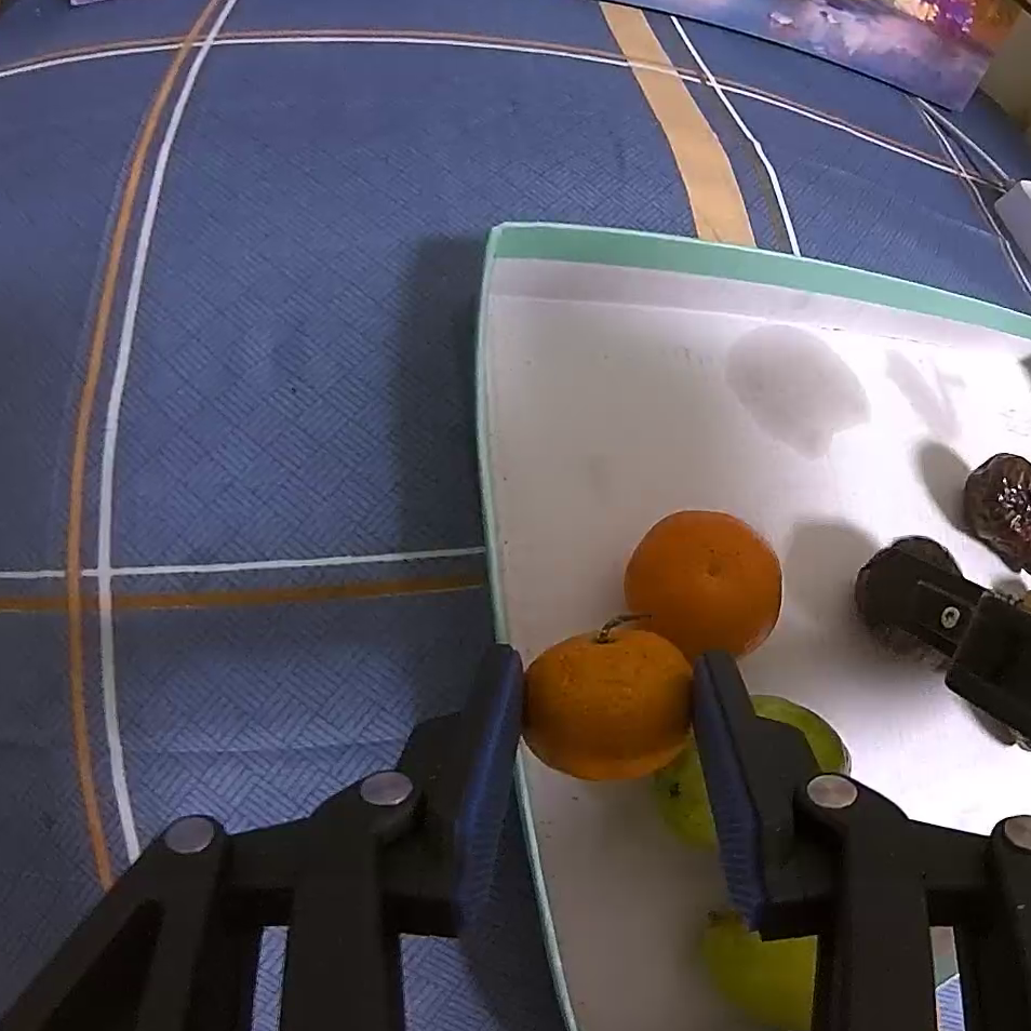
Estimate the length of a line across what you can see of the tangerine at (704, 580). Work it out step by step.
Physical span ≈ 3.8 cm
Endpoints: (644, 536), (770, 630)
Span in the image = √((770 - 644)² + (630 - 536)²) = 157 px
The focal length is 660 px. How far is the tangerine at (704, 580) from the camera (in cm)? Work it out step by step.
Depth = focal length × physical span / span in the image = 660 × 3.8 / 157 = 16.0 cm
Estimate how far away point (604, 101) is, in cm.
24.5
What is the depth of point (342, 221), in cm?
18.6
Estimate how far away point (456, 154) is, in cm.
20.9
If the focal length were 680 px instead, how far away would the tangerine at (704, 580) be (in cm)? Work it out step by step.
Depth = focal length × physical span / span in the image = 680 × 3.8 / 157 = 16.5 cm
